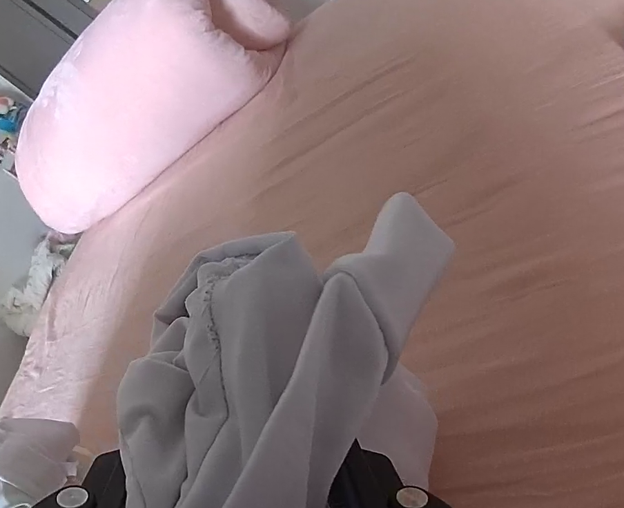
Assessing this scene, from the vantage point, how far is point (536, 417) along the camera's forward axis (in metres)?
0.19

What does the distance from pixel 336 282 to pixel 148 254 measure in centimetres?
68.8

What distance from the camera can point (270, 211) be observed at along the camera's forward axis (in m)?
0.51

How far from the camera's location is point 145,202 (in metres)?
0.95

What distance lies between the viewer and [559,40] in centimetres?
35.2

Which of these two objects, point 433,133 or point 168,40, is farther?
point 168,40

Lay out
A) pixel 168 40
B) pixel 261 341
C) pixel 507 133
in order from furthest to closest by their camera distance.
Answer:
pixel 168 40, pixel 507 133, pixel 261 341

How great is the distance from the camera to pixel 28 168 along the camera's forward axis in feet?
3.20

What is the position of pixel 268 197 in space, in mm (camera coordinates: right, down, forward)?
(-54, -72, 539)

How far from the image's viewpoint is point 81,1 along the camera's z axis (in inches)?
83.99

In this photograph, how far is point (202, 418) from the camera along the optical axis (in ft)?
0.28

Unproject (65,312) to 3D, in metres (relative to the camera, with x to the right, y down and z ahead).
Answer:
(-0.580, 0.129, 0.892)

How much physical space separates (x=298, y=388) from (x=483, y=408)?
17.2 centimetres

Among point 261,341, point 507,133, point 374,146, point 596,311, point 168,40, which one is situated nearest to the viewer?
point 261,341

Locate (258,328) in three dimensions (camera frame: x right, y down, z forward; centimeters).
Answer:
(-1.1, 1.6, 8.8)

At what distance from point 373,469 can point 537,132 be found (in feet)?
1.03

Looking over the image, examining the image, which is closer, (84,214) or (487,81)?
(487,81)

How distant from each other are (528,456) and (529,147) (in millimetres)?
231

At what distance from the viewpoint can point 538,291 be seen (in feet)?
0.76

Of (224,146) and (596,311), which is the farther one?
(224,146)

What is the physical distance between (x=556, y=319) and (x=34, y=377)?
3.226 feet

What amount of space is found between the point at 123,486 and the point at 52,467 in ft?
0.92

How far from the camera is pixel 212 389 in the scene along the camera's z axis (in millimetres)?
86
